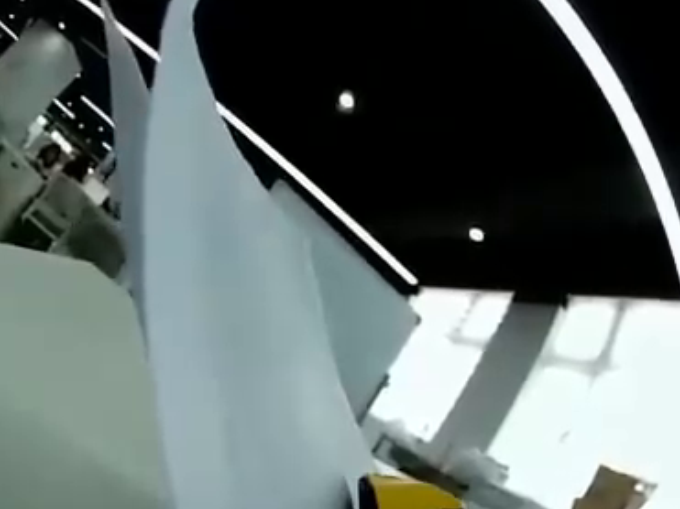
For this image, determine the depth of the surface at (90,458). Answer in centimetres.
16.6
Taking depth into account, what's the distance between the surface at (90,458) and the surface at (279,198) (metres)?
1.236
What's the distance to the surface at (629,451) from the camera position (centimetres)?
168.9
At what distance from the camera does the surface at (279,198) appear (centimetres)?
135.9
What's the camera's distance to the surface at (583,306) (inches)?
113.7
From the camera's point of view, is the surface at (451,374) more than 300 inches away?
no
